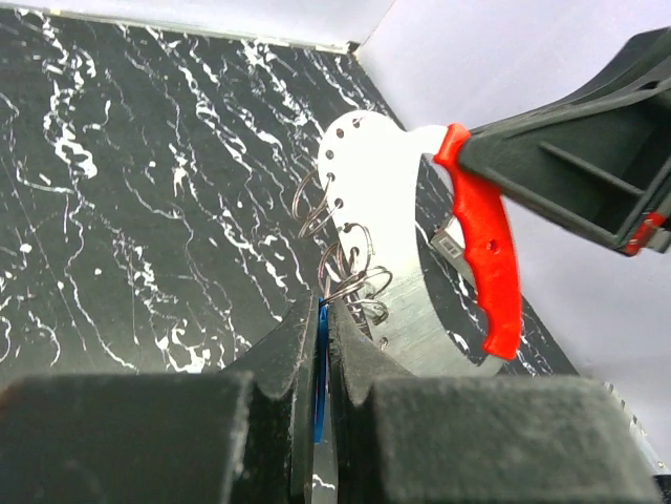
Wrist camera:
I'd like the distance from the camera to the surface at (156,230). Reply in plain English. From the viewpoint of this photo, the surface at (156,230) is 357 mm away.
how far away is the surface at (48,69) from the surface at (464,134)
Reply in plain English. A string stretched from the surface at (464,134) to the surface at (48,69) would measure 395 mm.
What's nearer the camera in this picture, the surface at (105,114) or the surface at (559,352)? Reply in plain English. The surface at (105,114) and the surface at (559,352) differ in depth, and the closer of them is the surface at (105,114).
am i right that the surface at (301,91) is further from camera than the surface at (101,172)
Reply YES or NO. YES
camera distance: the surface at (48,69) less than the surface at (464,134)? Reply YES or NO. NO
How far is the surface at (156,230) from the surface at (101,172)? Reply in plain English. Measured point to point, the surface at (156,230) and the surface at (101,172) are 70 mm apart.
